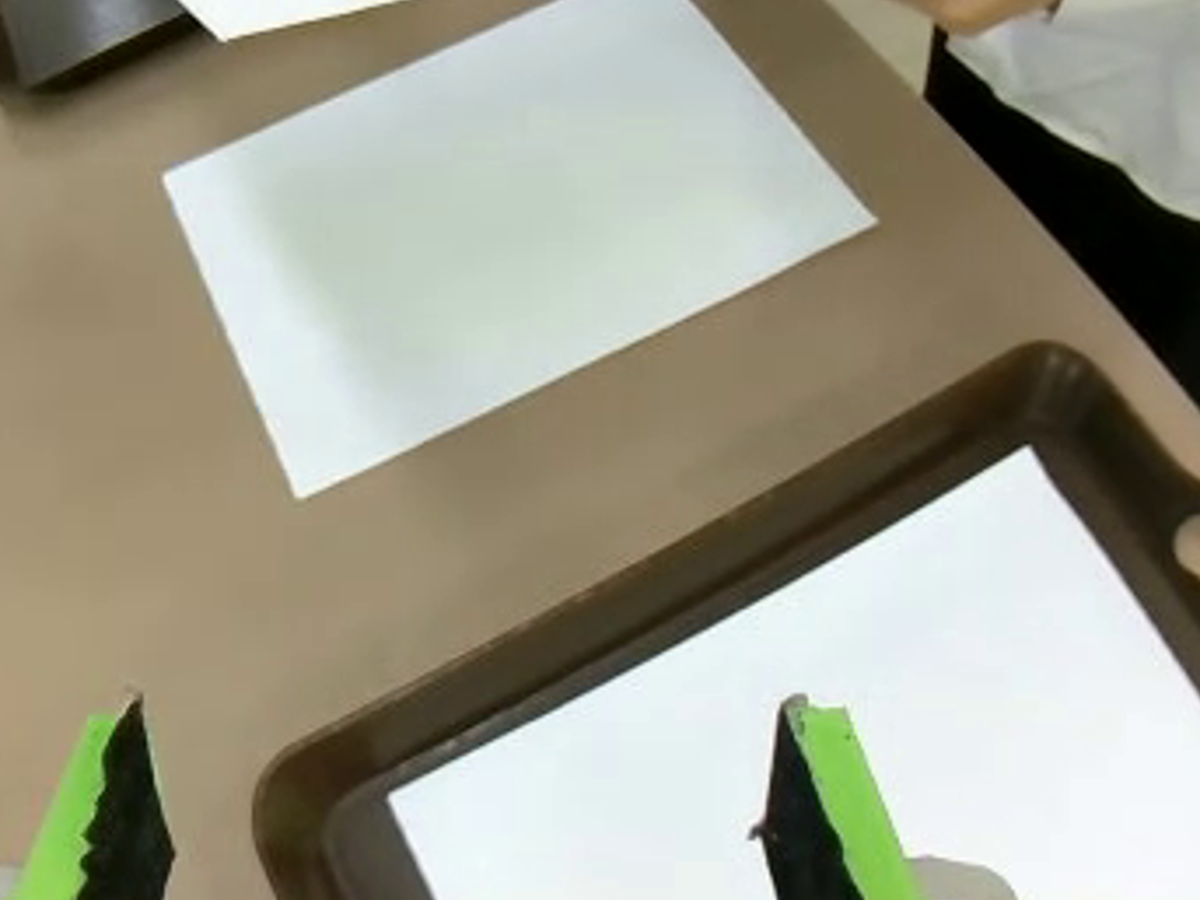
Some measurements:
Along its longest axis, how long is the white sheet near x=495, y=215? Roughly is fine.
about 29 centimeters
which is deeper the dark brown handled tray near x=355, y=898 or the white sheet near x=495, y=215
the white sheet
